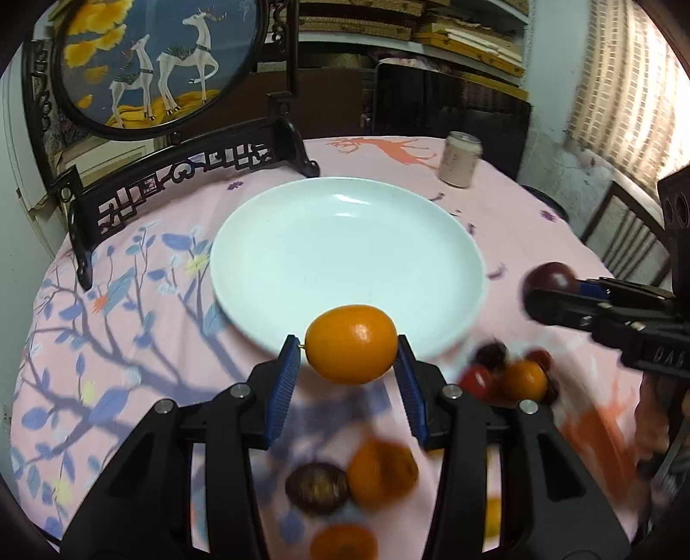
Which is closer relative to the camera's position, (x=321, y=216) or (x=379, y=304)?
(x=379, y=304)

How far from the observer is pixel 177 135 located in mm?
267

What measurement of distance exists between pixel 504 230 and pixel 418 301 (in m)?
0.21

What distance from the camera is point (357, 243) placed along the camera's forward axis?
28.4cm

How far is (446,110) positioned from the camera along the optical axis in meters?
1.00

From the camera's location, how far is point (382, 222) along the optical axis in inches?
12.18

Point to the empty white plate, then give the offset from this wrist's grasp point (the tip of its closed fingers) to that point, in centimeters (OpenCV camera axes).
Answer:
[345, 241], offset (0.1, -6.8, 15.3)

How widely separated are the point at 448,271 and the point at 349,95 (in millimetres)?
1002

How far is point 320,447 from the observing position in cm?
14.5

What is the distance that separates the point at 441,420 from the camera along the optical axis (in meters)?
0.07

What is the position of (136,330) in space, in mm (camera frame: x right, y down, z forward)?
(-194, 53, 186)

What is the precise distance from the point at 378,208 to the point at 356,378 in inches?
10.00

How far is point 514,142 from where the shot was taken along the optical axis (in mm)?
1256

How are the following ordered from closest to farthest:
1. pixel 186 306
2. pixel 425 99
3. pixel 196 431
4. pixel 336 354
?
pixel 196 431 → pixel 336 354 → pixel 186 306 → pixel 425 99

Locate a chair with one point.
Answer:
[625, 233]

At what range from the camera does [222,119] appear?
0.84 meters

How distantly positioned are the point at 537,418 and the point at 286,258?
24.1cm

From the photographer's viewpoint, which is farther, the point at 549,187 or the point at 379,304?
the point at 549,187

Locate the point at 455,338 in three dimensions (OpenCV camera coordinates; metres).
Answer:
(0.076, 0.045, 0.167)
